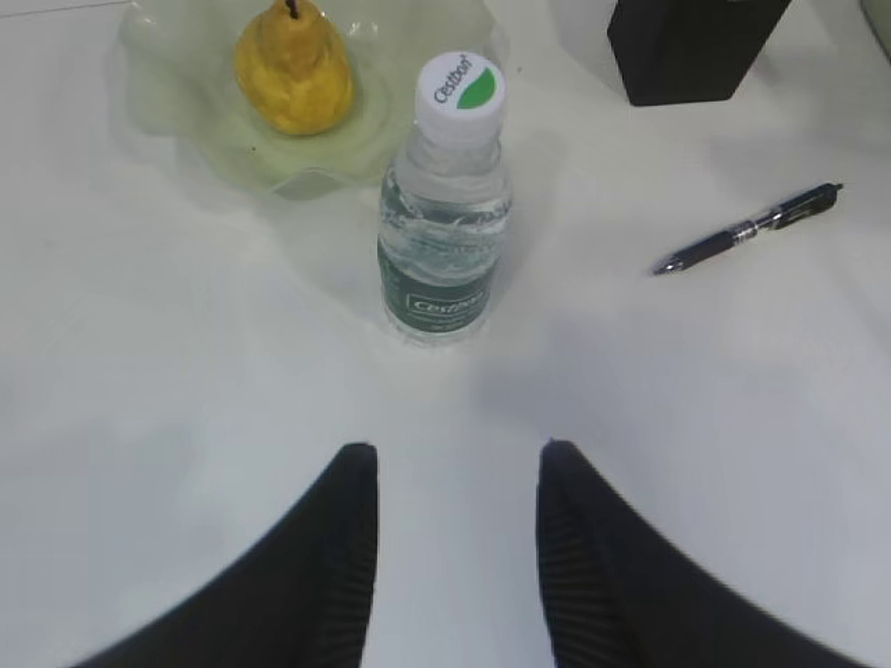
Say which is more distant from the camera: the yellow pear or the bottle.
The yellow pear.

